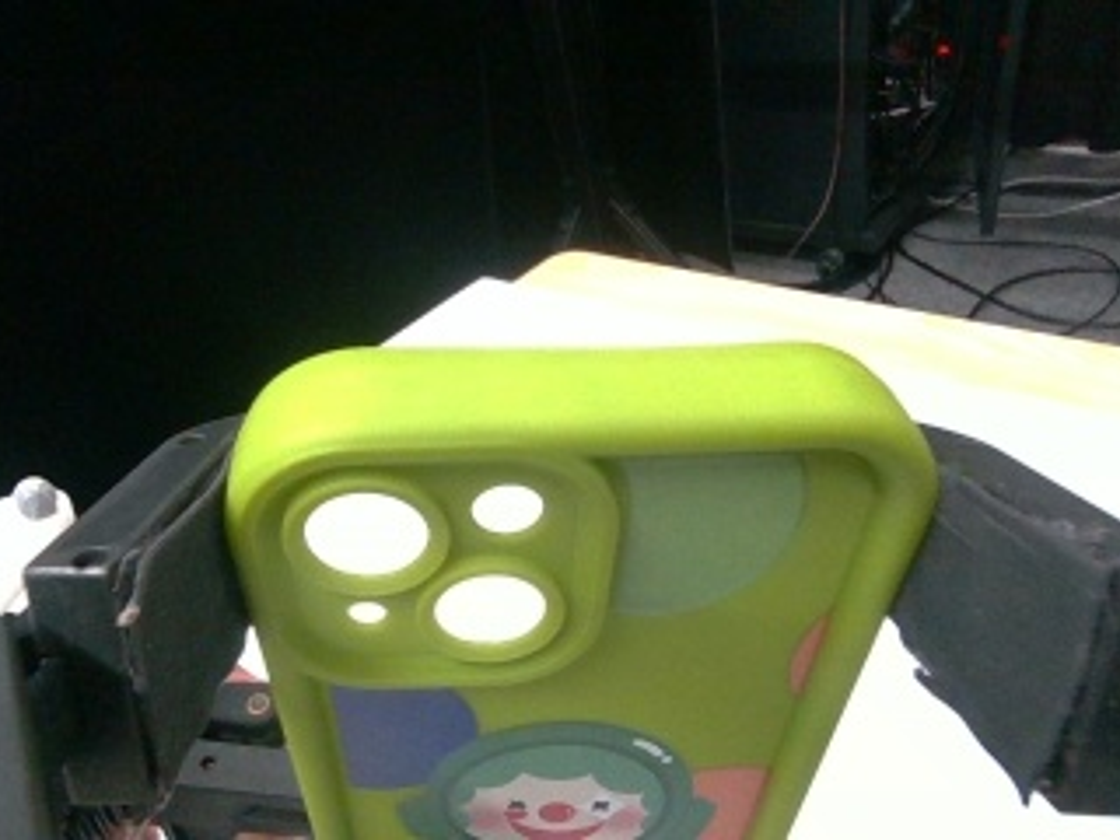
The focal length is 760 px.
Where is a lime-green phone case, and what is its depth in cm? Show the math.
Location: (575, 544)
Opposite edges: (246, 591), (894, 591)
Apparent size = 894 − 246 = 648 px
Real size ≈ 7.1 cm
Depth = focal length × real size / apparent size = 760 × 7.1 / 648 = 8.3 cm
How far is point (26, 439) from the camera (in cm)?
95.3
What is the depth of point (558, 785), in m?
0.103
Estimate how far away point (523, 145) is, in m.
1.508
